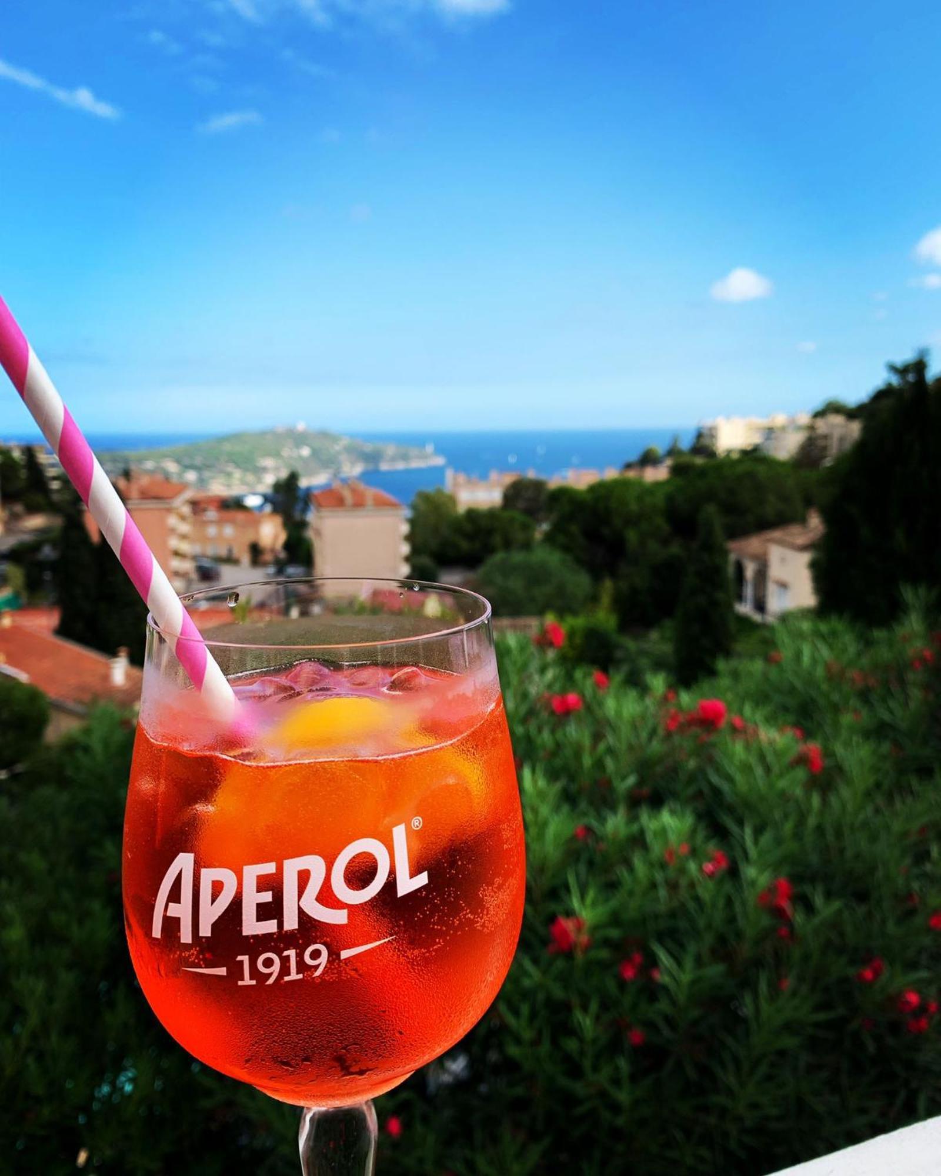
In this image, the depth of the aperol logo text is roughly 321 mm.
Measured from the camera, the surface at (225, 879) is 321 mm away.
Seen from the camera, the surface at (293, 597) lies at a depth of 324 mm.
The estimated depth of the glass rim from the camera is 324 mm.
The 3D distance between the glass rim seen at (333, 581) and the aperol logo text seen at (294, 895) comes to 71 mm.
Between the surface at (700, 979) and the surface at (342, 731), the distance is 103 mm.
Relative to the camera, the surface at (700, 979) sits at a depth of 336 mm.
